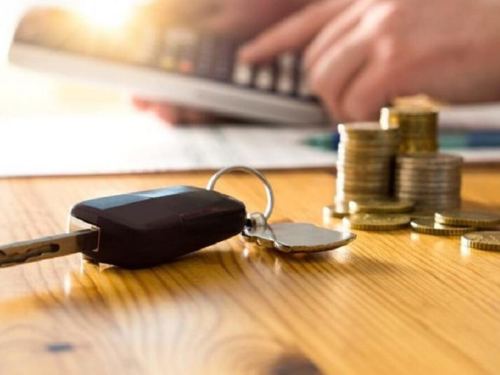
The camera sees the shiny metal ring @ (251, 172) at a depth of five hundred four millimetres.
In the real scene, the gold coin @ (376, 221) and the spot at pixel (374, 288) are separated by eighty-six millimetres, point to point.
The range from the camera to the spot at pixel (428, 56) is eight hundred forty-five millimetres.
